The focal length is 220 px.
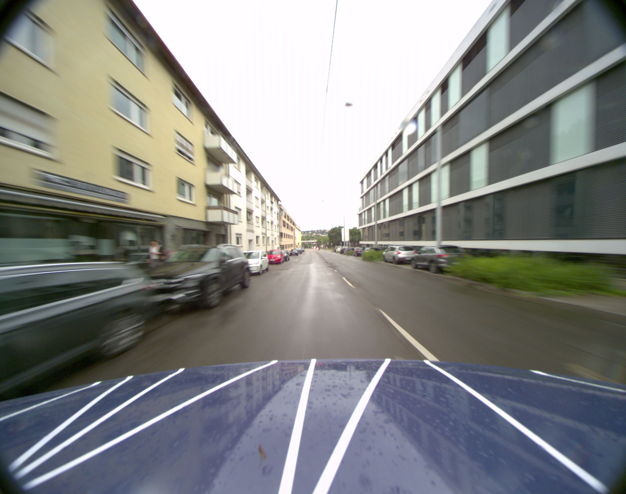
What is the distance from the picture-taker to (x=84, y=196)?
7.49 meters

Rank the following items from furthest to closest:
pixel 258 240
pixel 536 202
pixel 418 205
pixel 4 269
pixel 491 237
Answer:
pixel 258 240, pixel 418 205, pixel 491 237, pixel 536 202, pixel 4 269

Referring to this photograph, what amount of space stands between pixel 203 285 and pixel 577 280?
1153cm

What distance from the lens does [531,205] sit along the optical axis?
38.7ft

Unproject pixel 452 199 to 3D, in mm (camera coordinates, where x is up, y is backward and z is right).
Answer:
(4054, -17957, 11285)

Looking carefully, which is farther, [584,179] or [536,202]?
[536,202]

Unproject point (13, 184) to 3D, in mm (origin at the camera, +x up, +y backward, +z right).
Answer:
(1672, -5690, -7794)

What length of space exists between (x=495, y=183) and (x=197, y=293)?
17.6 m

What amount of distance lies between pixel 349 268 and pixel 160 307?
13.0 m

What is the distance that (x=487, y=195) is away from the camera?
1448 centimetres

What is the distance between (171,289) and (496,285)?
10256 millimetres

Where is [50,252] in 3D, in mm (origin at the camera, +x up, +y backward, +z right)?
(-96, -6477, -7766)

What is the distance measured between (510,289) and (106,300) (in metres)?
10.5

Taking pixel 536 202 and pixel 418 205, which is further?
pixel 418 205

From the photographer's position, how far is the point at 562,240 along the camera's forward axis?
34.1ft

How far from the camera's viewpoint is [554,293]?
6826mm

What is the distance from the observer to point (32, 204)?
5.95 metres

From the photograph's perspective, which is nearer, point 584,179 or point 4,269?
point 4,269

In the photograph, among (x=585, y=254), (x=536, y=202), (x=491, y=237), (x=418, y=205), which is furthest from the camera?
(x=418, y=205)

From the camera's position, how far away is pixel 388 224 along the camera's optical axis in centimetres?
3417

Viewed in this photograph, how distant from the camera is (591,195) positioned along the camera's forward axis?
362 inches

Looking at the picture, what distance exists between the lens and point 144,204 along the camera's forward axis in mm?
10175

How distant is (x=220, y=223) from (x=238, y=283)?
10.6 metres
